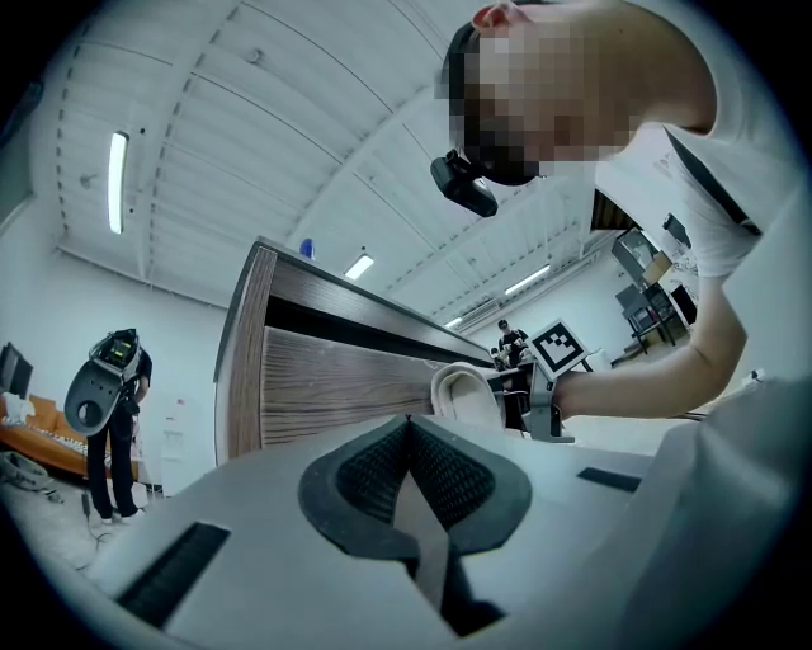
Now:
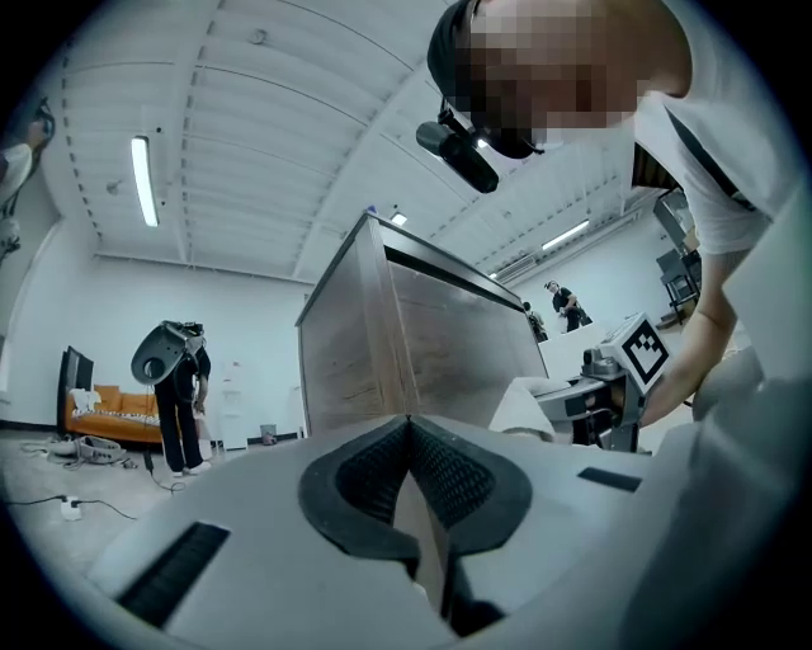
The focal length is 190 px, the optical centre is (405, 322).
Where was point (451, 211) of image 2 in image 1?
[418, 256]
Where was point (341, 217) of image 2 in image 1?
hidden
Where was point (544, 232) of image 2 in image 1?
[507, 278]
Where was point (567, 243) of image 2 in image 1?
[529, 287]
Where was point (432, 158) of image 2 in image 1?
[402, 202]
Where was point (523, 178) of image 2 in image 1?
[487, 227]
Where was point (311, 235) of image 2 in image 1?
hidden
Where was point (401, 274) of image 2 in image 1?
[288, 353]
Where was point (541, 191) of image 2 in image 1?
[504, 238]
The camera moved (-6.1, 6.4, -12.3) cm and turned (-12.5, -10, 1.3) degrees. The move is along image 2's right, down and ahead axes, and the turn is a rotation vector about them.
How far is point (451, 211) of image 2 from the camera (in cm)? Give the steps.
Match in image 1: (418, 256)
Lens distortion: too large to triangulate
Depth by eye: about 291.3 cm
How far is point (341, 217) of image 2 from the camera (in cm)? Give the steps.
Match in image 1: hidden, so can't triangulate
Depth by eye: about 260.2 cm
